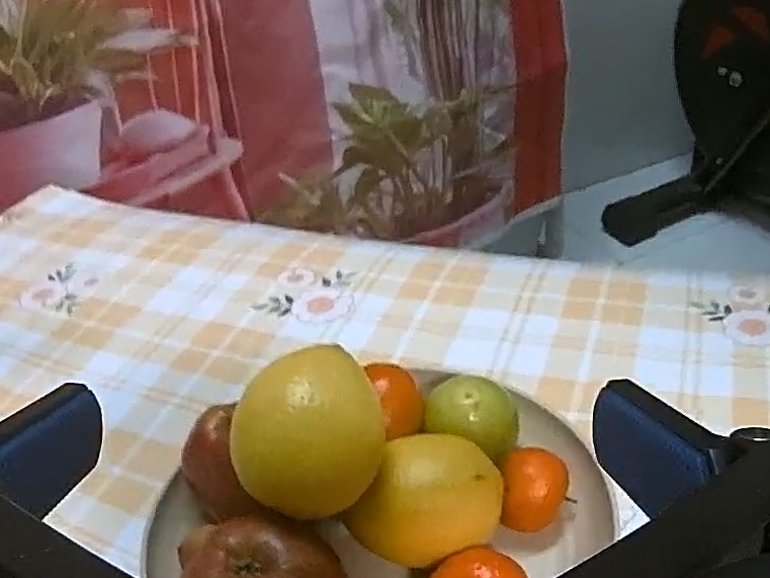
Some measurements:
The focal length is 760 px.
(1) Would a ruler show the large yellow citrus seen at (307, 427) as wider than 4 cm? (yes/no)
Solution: Yes
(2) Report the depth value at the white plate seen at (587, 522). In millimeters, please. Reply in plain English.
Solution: The range from the camera to the white plate seen at (587, 522) is 282 mm.
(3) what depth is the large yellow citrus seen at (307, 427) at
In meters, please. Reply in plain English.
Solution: Seen from the camera, the large yellow citrus seen at (307, 427) lies at a depth of 0.247 m.
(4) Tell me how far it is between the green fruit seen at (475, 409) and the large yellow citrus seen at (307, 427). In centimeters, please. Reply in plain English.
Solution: The direct distance between the green fruit seen at (475, 409) and the large yellow citrus seen at (307, 427) works out to 9.2 cm.
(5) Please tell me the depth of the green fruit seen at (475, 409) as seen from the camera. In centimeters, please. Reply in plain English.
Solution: Seen from the camera, the green fruit seen at (475, 409) lies at a depth of 30.9 cm.
